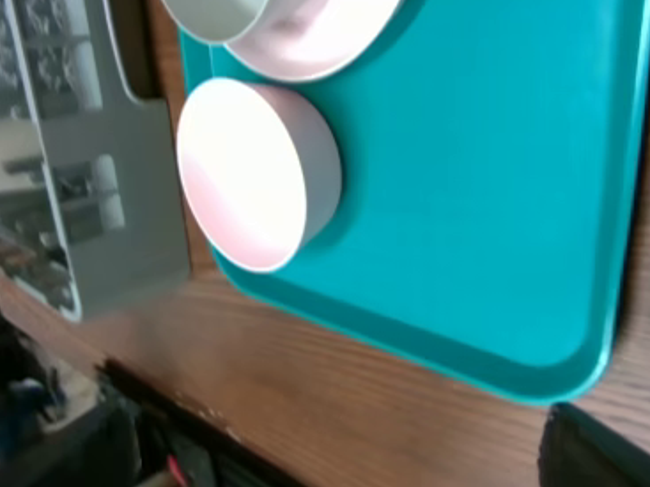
### What depth does the camera see the point at (486, 266) at?
A. 12 inches
B. 6 inches
A

### Measure the straight-line distance from the point at (466, 124) to the point at (11, 62).
A. 12 inches
B. 21 inches
B

### I want to know how far the point at (557, 105) is from the camera.
A. 39 inches
B. 5 inches
C. 10 inches
D. 20 inches
C

### The point at (603, 289) and the point at (16, 133): which is further from the camera?
A. the point at (603, 289)
B. the point at (16, 133)
B

### The point at (466, 124) closer than the point at (238, 25)?
A. No
B. Yes
B

### Is the point at (11, 62) nearer than 50 inches to the camera or not?
A. Yes
B. No
A

### how far apart the point at (603, 289) and the point at (557, 105)
A. 3 inches
B. 2 inches
A

